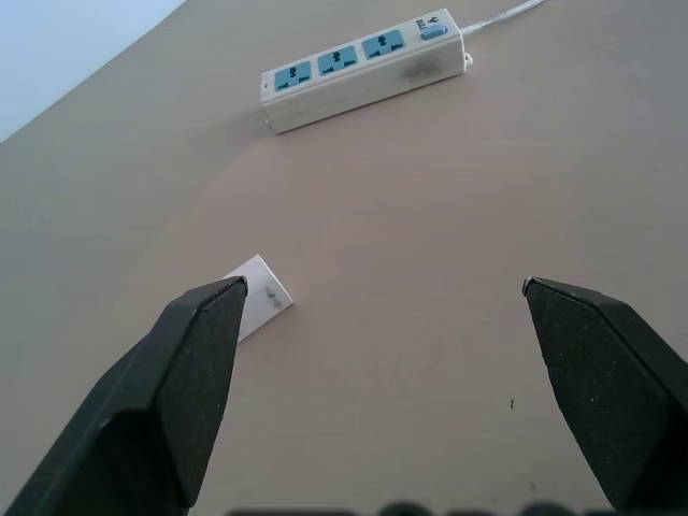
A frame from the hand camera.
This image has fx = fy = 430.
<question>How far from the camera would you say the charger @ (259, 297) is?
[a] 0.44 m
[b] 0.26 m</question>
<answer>[b] 0.26 m</answer>
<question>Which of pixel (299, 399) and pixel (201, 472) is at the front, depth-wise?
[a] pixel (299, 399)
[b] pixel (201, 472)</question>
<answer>[b] pixel (201, 472)</answer>
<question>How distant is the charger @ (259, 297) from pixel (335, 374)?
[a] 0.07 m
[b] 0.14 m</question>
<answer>[a] 0.07 m</answer>
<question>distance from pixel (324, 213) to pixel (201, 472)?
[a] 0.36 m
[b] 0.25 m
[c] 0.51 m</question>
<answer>[b] 0.25 m</answer>
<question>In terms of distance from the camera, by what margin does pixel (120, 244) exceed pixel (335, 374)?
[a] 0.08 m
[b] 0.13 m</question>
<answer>[b] 0.13 m</answer>
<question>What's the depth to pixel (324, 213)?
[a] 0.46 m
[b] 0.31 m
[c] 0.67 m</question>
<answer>[b] 0.31 m</answer>
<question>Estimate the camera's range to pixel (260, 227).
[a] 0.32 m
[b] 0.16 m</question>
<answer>[a] 0.32 m</answer>
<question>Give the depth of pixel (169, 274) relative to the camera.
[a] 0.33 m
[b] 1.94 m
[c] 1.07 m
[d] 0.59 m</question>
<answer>[a] 0.33 m</answer>
